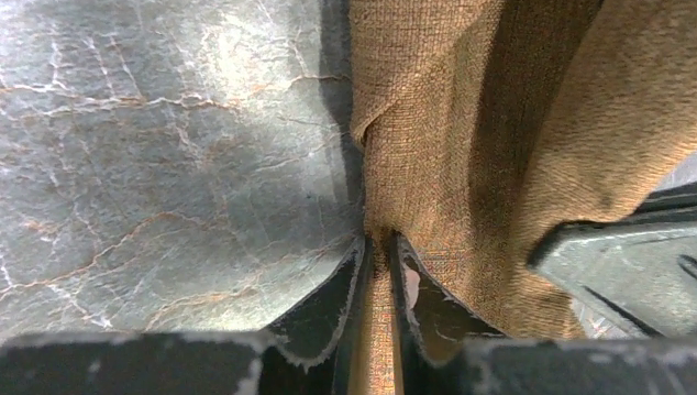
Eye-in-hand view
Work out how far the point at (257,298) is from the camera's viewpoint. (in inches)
5.5 inches.
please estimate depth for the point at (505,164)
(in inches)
5.7 inches.
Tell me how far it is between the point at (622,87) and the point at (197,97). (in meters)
0.092 meters.
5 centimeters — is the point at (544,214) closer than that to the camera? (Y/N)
N.
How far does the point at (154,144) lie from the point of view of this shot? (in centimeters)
10.9 centimeters.
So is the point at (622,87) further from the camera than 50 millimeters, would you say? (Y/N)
Y.
